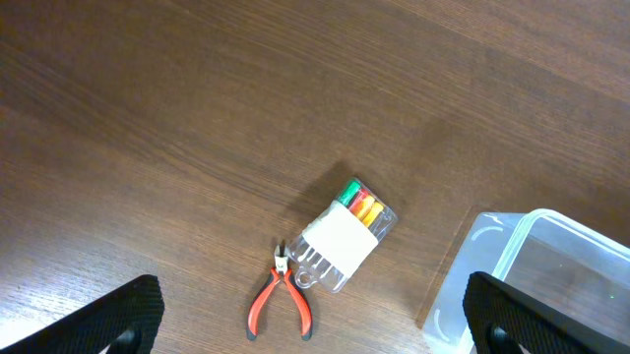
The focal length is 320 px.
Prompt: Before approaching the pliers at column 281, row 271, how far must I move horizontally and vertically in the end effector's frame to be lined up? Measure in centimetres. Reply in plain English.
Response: To line the gripper up with the pliers at column 281, row 271 in its own frame, it should move 3.9 centimetres to the left and 17.8 centimetres down.

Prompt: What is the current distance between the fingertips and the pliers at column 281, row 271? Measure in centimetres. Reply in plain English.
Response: The straight-line distance between the gripper tips and the pliers at column 281, row 271 is 27.2 centimetres.

